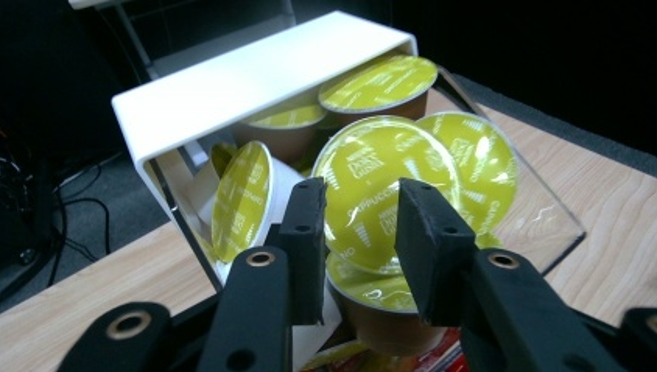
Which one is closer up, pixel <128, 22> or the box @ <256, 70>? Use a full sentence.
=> Of the box @ <256, 70> and pixel <128, 22>, the one nearer the lens is the box @ <256, 70>.
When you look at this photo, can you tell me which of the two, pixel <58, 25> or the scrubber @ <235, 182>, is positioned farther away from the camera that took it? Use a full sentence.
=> I can't find the scrubber in this picture.
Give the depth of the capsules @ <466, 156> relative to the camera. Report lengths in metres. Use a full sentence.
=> The distance from the camera to the capsules @ <466, 156> is 0.133 m.
